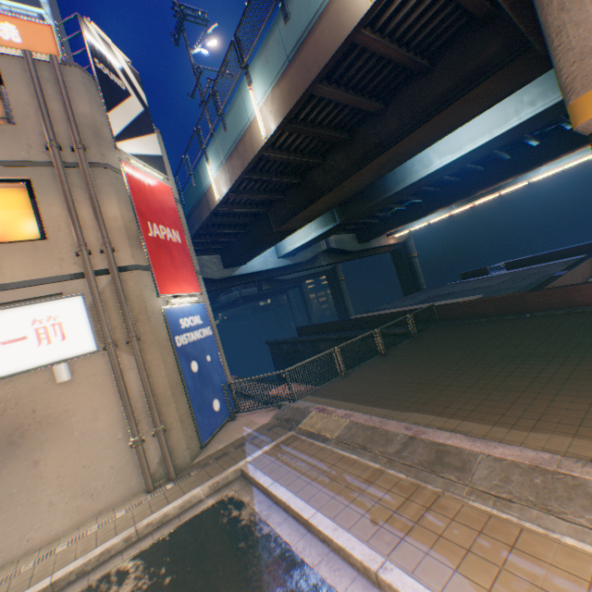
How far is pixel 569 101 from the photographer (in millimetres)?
4035

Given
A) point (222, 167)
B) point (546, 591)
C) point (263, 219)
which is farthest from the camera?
point (263, 219)

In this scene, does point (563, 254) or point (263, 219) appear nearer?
point (263, 219)

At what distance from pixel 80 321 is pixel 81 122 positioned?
18.3ft

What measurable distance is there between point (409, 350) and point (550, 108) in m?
10.7

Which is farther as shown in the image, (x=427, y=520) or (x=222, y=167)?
(x=222, y=167)

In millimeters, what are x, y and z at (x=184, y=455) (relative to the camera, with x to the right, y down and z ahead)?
(-3098, 4435, 8227)

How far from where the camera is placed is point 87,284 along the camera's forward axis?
7676 mm

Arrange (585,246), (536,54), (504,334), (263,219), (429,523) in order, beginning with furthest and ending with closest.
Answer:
(585,246) → (263,219) → (504,334) → (536,54) → (429,523)

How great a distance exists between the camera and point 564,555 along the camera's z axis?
3.31 metres

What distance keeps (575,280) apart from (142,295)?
2016 centimetres

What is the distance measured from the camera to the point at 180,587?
460 centimetres

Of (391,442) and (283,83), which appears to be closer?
(391,442)

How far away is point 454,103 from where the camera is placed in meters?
8.72

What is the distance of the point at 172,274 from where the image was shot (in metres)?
9.91

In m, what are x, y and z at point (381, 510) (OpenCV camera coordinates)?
(1.36, 3.40, 4.70)

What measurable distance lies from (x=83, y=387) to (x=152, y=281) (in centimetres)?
324

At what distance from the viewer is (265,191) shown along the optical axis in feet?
50.9

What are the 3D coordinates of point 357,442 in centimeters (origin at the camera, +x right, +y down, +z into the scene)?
(139, 332, 670)

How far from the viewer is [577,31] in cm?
377

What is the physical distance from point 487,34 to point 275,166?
319 inches

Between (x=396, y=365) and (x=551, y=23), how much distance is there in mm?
9417

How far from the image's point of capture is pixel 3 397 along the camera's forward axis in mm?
6488
